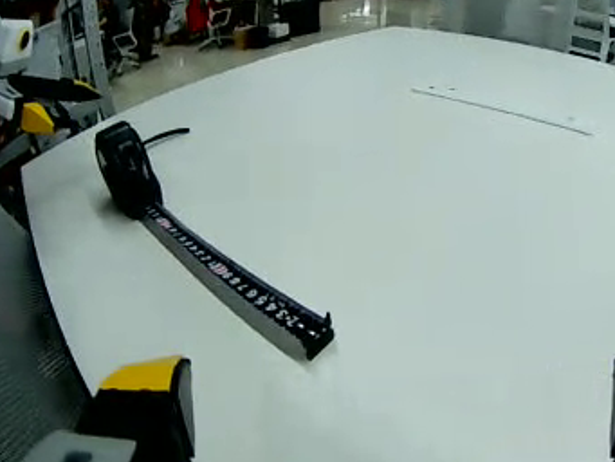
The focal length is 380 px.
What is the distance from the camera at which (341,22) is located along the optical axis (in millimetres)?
4786

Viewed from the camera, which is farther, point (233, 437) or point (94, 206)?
point (94, 206)

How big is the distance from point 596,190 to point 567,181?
34 mm

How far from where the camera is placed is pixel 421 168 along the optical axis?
377 mm

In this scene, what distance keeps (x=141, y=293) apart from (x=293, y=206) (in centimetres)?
15.7

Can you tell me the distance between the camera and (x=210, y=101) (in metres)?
0.631

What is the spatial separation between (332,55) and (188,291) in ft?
2.396

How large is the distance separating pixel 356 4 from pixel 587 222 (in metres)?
6.010

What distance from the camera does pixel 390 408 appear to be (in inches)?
7.45

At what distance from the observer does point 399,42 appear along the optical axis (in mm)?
902

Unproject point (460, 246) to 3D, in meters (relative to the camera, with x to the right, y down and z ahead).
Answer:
(0.118, 0.014, 0.280)

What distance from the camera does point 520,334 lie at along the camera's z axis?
8.12 inches

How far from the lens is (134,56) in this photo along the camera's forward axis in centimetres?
457.0

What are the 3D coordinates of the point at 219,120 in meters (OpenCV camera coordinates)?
(-0.140, -0.162, 0.554)

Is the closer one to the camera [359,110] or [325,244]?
[325,244]

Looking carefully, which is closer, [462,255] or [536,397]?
[536,397]

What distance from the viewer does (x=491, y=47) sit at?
2.714 feet

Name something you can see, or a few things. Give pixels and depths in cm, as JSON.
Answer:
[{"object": "blade", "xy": [228, 273], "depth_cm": 27.7}, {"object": "case", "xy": [125, 170], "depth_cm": 34.2}]
